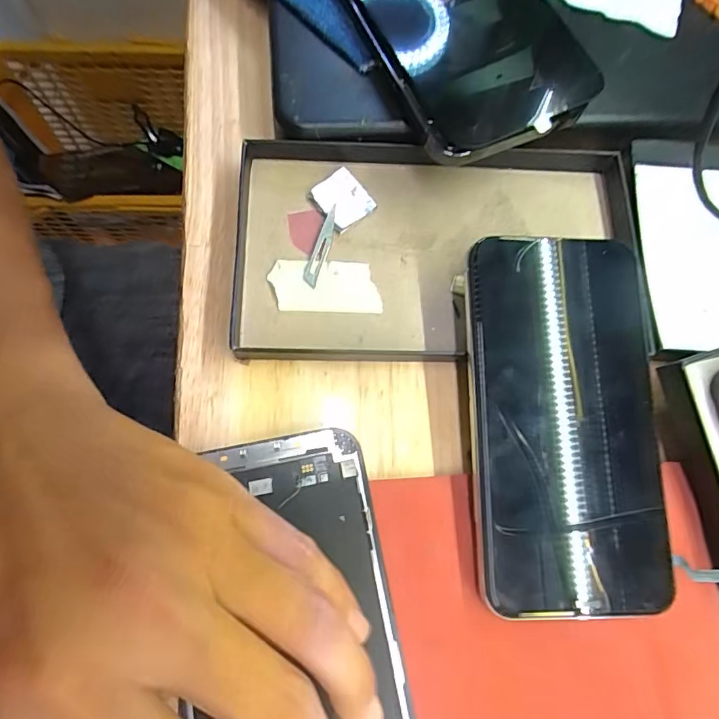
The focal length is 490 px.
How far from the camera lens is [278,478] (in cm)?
18.4

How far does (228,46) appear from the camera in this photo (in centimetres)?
24.6

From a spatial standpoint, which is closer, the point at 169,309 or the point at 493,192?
the point at 493,192

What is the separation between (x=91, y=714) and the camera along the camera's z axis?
4.05 inches

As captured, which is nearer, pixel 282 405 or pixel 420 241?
pixel 282 405

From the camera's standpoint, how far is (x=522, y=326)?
0.18m

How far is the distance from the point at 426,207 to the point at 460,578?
156mm

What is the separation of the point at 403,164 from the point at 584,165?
84 mm

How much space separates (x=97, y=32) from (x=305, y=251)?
2.274 feet

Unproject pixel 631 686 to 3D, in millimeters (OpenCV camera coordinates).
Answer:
(95, 114, 173)

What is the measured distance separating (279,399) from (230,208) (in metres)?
0.09

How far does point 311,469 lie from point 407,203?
0.13 meters

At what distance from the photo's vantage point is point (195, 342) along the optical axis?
8.07 inches

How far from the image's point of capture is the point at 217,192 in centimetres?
22.6

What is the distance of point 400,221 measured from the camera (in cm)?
22.3

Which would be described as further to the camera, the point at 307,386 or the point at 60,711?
the point at 307,386

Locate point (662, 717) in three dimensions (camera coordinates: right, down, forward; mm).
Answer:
(104, 123, 170)

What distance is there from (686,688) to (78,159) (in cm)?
95.2

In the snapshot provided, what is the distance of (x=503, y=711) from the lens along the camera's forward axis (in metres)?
0.17

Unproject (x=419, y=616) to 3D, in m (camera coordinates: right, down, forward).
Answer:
(0.021, 0.092, 0.176)

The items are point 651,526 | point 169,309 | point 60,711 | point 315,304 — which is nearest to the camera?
point 60,711

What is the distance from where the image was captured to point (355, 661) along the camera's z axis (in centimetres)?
14.1

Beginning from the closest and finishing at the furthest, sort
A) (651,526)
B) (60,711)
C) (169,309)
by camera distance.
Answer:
(60,711) → (651,526) → (169,309)
